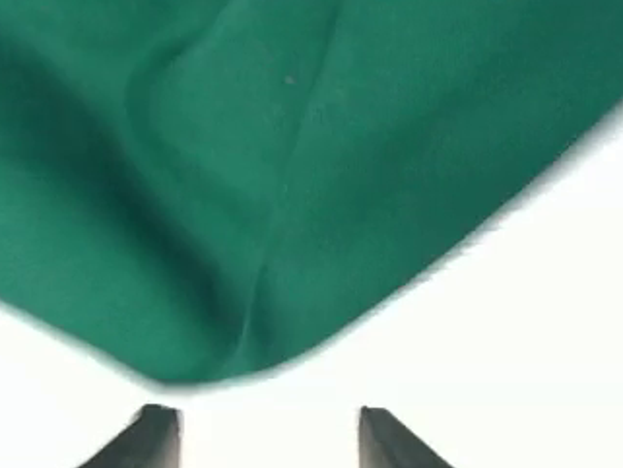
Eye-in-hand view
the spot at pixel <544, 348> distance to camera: 11.0 in
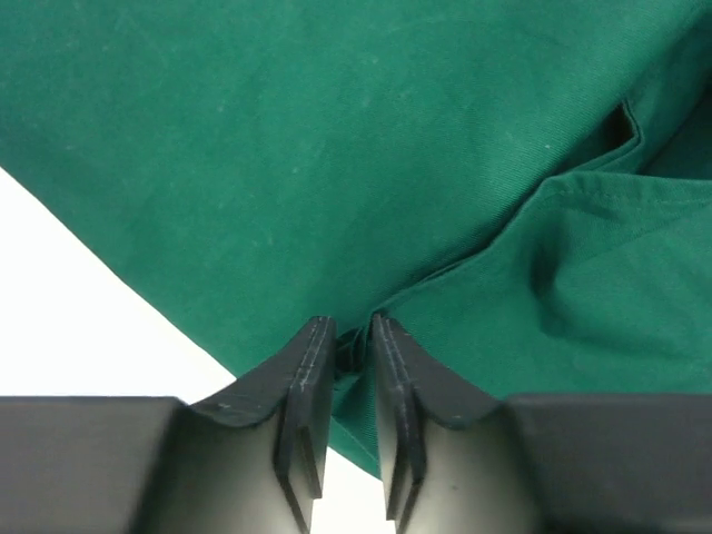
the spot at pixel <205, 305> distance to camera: 7.9 in
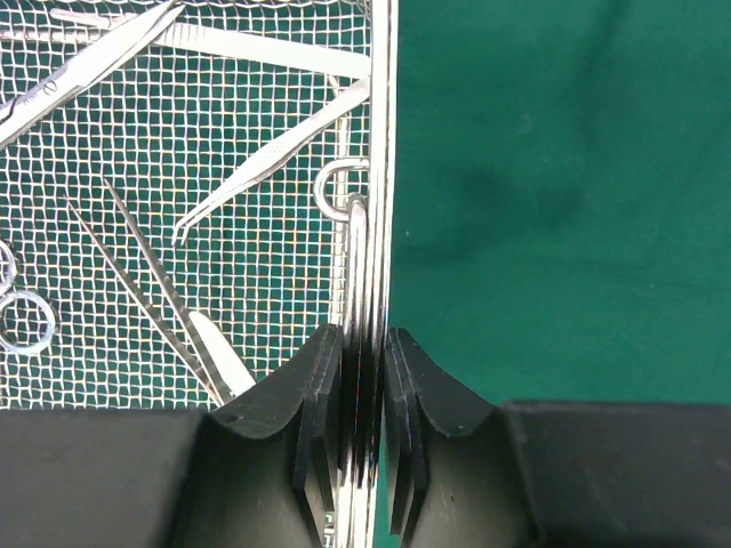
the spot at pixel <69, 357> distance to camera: 8.7 in
